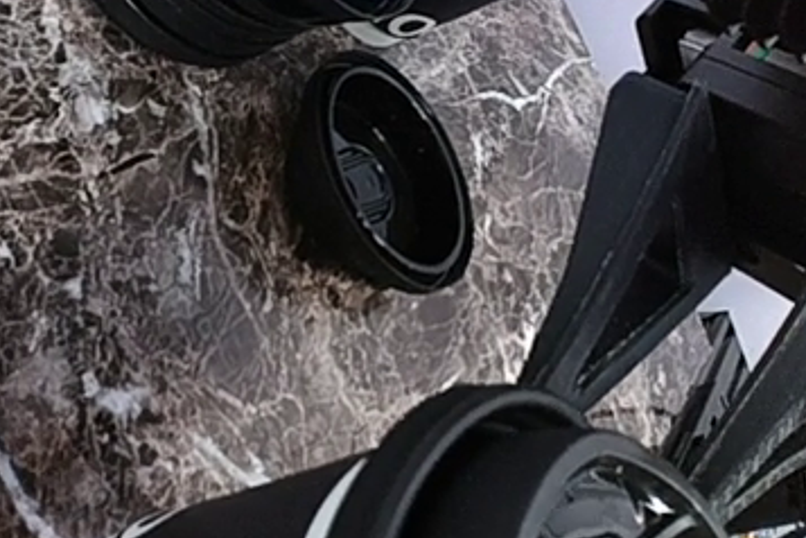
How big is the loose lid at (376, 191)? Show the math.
Actual size ≈ 8.1 cm
Endpoints: (321, 67), (421, 292)
Size in the image = √((421 − 321)² + (292 − 67)²) = 246 px
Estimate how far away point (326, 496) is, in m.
0.102
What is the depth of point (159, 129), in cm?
22.2
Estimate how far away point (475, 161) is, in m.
0.360
